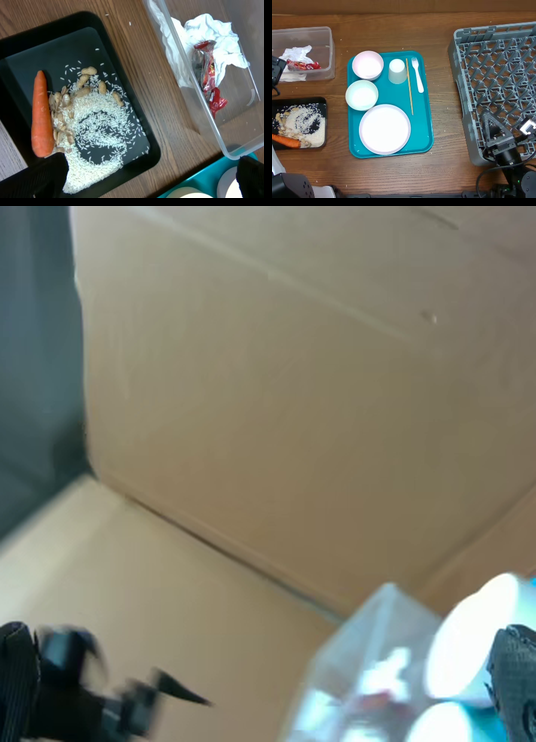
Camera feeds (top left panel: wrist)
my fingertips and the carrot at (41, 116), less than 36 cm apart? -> yes
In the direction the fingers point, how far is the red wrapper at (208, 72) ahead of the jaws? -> Around 22 cm to go.
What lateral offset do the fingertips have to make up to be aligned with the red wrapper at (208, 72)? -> Maybe 9 cm to the right.
